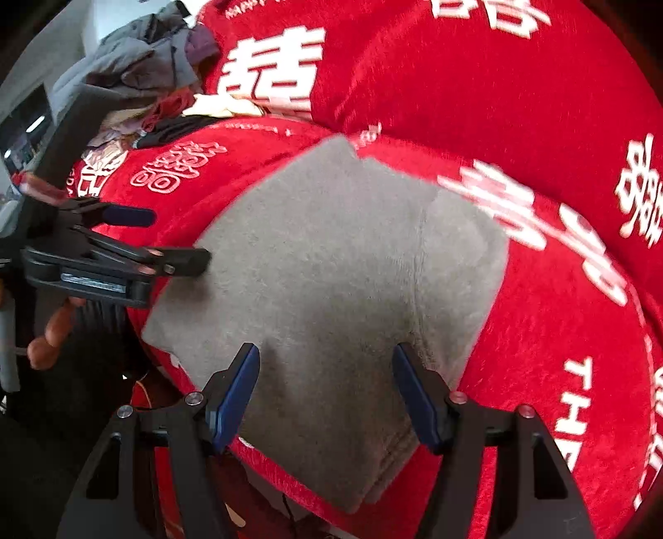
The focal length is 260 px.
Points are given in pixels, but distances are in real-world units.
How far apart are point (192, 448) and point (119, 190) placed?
21.70 inches

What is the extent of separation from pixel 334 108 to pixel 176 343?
0.556 m

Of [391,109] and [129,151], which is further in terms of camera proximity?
[129,151]

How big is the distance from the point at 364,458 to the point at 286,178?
22.3 cm

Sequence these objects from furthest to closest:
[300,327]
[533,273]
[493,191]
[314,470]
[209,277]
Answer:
[493,191], [533,273], [209,277], [300,327], [314,470]

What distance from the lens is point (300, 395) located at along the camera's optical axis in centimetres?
12.4

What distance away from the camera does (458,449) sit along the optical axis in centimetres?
5.1

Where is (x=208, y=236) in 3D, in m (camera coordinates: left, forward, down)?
(0.091, 0.182, -0.036)

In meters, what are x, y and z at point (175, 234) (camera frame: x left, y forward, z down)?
(0.194, 0.284, -0.063)

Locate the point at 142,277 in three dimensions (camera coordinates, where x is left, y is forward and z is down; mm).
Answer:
(84, 95, -3)

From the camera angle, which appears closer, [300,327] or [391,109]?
[300,327]

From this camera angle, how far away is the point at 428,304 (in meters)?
0.137

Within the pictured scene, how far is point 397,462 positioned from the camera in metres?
0.111

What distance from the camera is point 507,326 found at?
0.544ft

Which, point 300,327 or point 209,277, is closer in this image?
point 300,327

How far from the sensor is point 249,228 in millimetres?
182

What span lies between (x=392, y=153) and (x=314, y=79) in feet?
0.957

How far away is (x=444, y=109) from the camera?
1.104 ft

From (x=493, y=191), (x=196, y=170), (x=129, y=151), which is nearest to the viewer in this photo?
(x=493, y=191)

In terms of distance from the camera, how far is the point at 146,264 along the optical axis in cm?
11.5

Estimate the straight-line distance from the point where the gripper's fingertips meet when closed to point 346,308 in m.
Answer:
0.028

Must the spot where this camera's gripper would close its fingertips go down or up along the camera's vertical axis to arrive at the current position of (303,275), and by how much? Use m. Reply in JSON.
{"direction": "up", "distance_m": 0.041}

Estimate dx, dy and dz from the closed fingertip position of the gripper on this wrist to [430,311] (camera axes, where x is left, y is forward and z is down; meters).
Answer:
(-0.058, 0.005, -0.021)

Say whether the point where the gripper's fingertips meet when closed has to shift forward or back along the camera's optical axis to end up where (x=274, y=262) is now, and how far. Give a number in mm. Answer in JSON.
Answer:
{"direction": "forward", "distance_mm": 35}

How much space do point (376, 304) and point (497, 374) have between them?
11.0cm

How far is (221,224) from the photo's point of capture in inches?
7.39

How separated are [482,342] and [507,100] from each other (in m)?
0.399
